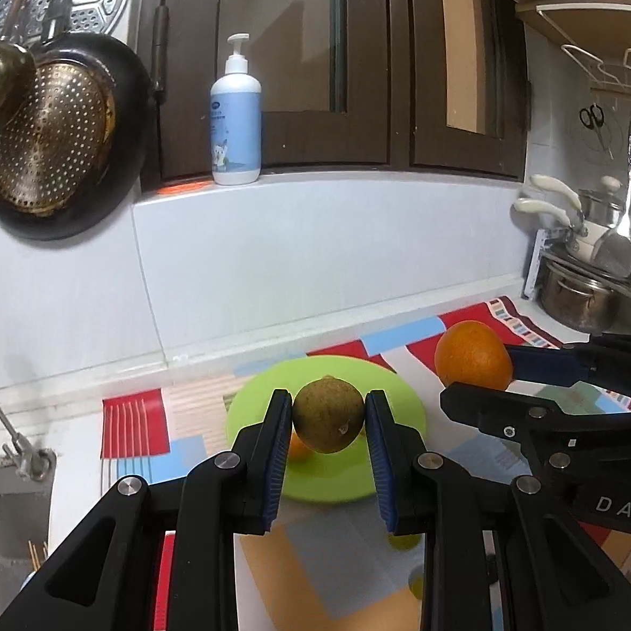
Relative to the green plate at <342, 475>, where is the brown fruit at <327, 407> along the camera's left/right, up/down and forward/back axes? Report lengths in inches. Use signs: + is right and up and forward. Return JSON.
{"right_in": -0.5, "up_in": 4.8, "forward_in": -7.1}
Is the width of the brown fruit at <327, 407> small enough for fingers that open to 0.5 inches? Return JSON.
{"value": false}
